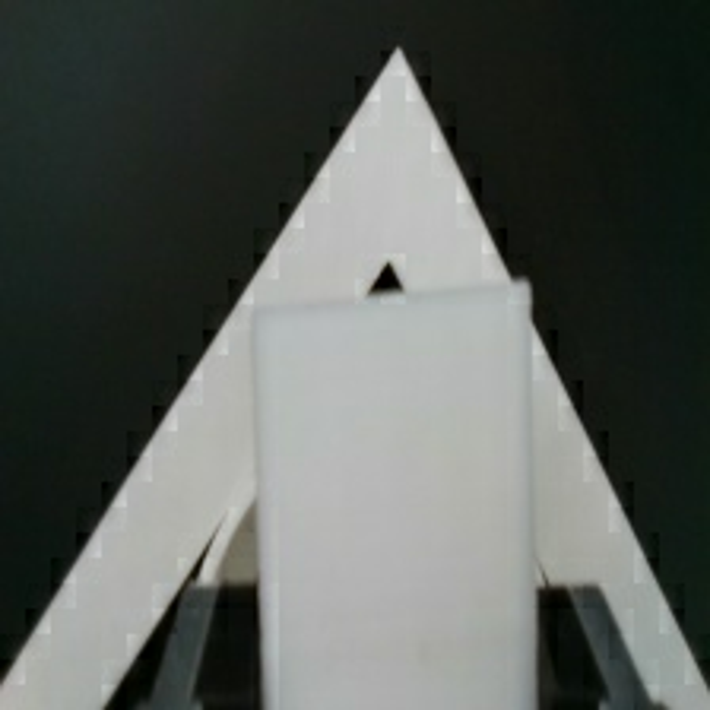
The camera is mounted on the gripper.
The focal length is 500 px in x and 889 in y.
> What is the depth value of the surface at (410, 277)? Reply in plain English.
The estimated depth of the surface at (410, 277) from the camera is 12 centimeters.
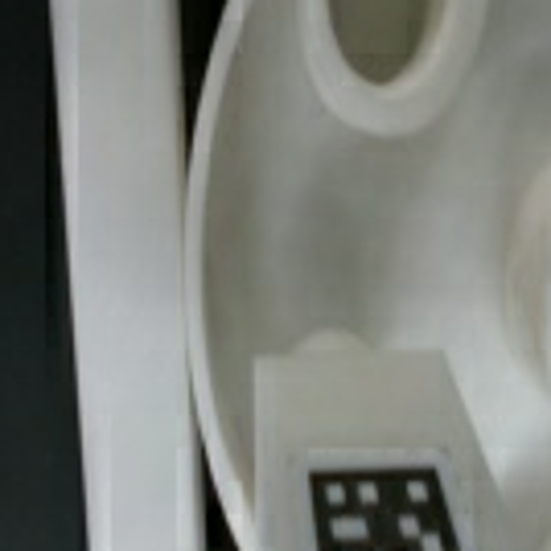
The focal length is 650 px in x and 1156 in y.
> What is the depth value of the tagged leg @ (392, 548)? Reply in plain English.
The estimated depth of the tagged leg @ (392, 548) from the camera is 9 centimeters.
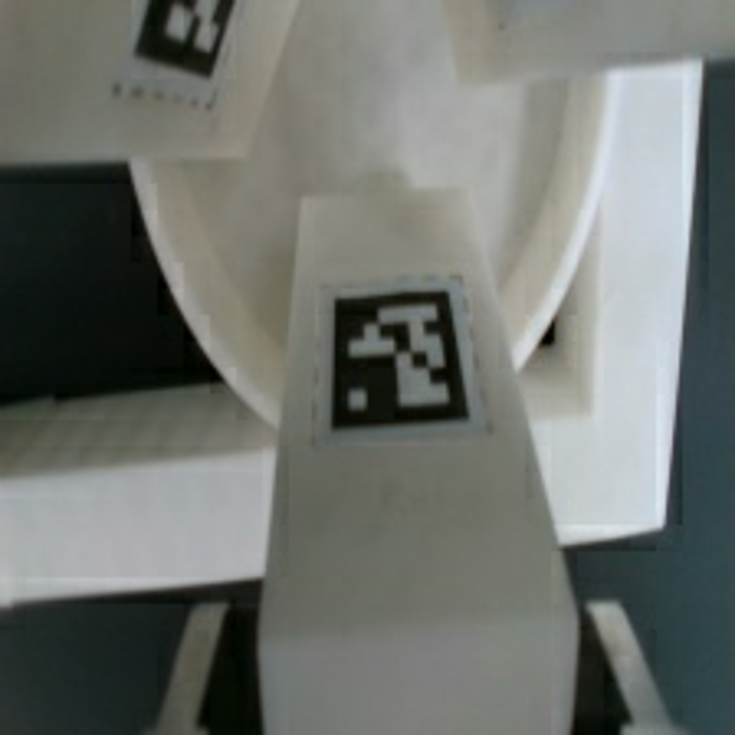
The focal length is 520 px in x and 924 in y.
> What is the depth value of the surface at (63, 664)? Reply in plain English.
The estimated depth of the surface at (63, 664) from the camera is 18 centimeters.
